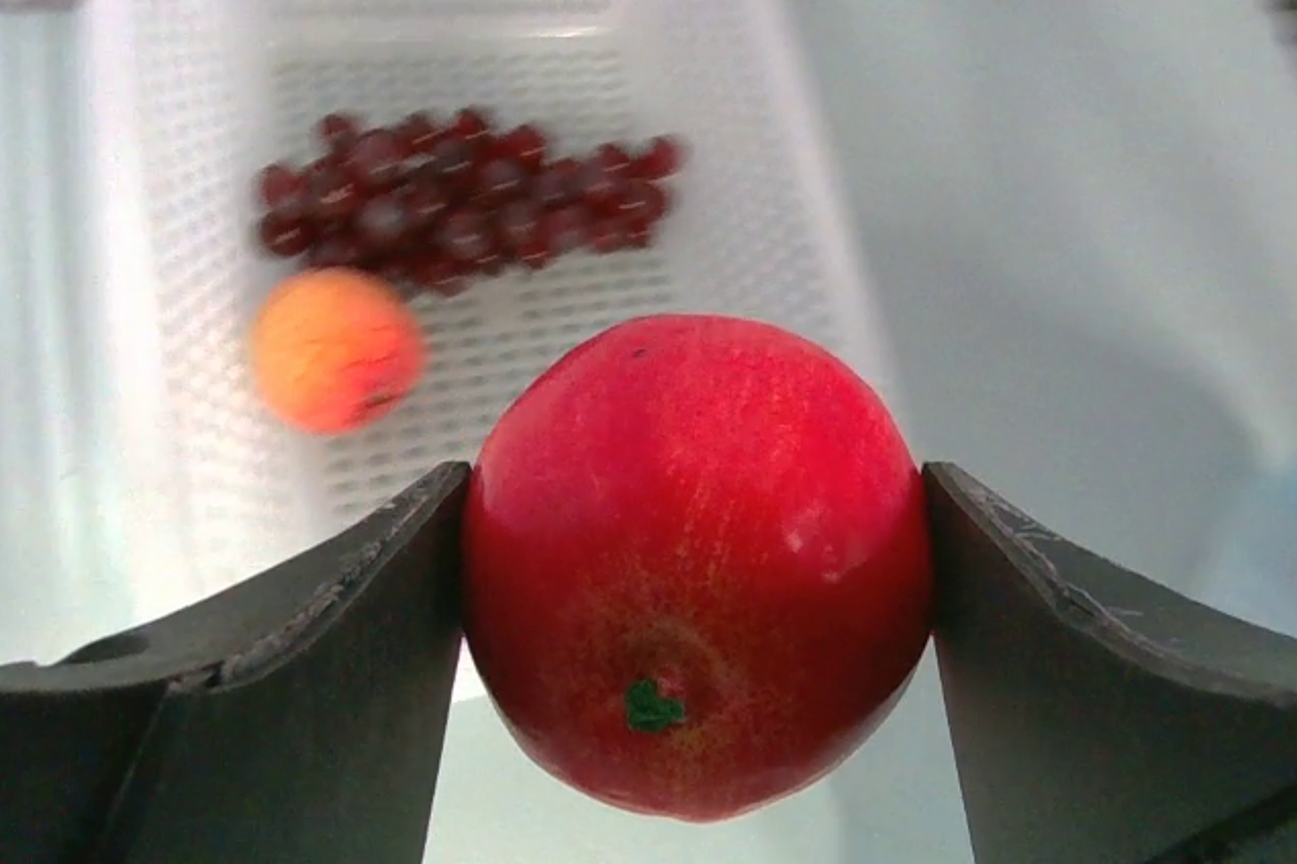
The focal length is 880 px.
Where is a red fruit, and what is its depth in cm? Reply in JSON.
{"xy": [701, 562], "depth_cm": 10.8}
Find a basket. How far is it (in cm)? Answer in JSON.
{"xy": [562, 5], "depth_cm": 45.7}
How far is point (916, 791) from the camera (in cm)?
41.2
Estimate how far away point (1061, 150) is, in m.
0.554
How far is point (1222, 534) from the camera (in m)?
0.503
